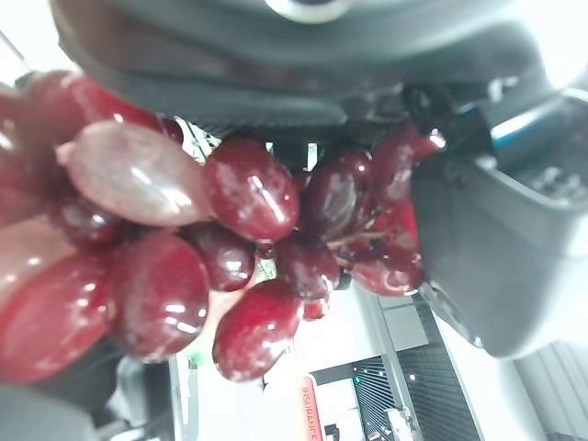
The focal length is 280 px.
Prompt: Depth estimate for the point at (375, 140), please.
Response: Roughly 8 cm.

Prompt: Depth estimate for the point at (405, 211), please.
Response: Roughly 8 cm.

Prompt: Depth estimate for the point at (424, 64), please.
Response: Roughly 5 cm.

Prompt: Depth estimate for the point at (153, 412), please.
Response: Roughly 14 cm.

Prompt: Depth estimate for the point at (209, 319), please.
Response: Roughly 9 cm.

